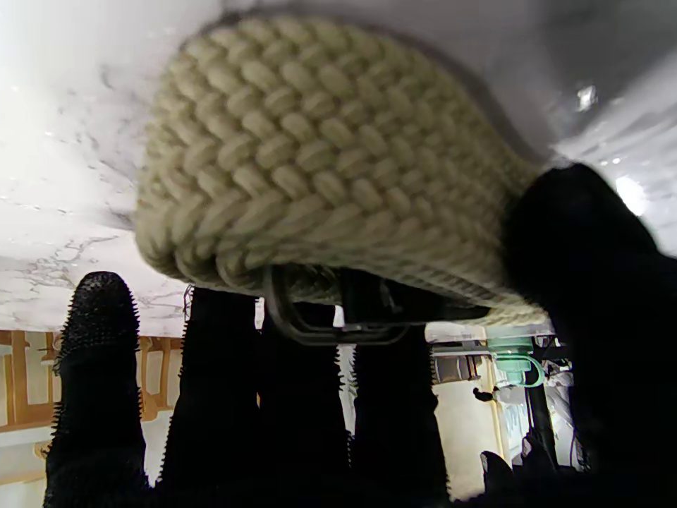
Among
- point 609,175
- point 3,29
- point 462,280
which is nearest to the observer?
point 3,29

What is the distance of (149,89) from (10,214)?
0.083m

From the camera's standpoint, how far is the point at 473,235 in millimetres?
70

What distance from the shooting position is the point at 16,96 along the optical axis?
64mm

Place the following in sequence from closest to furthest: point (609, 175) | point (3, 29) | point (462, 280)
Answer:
point (3, 29)
point (462, 280)
point (609, 175)

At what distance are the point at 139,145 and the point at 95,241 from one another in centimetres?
7.6

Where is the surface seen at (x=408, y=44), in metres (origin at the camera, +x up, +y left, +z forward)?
(0.033, -0.011, 0.063)

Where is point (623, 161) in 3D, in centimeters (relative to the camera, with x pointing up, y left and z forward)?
(2.5, -7.5, 11.2)

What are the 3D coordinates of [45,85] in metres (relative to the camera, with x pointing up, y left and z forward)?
(0.030, 0.052, 0.062)

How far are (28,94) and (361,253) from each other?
6.6cm

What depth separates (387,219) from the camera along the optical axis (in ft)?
0.194

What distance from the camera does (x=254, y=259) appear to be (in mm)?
63

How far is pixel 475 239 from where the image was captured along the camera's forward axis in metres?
0.071

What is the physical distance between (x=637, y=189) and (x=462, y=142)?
0.095 metres

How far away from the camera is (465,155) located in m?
0.070

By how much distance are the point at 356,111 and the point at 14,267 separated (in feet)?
0.612

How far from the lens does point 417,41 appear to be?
2.48 inches

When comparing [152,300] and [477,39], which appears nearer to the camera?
[477,39]

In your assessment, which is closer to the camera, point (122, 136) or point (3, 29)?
point (3, 29)

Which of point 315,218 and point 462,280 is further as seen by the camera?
point 462,280

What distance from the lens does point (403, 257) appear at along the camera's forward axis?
0.209 ft

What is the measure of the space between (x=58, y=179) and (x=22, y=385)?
56.1cm

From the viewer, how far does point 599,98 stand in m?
0.084
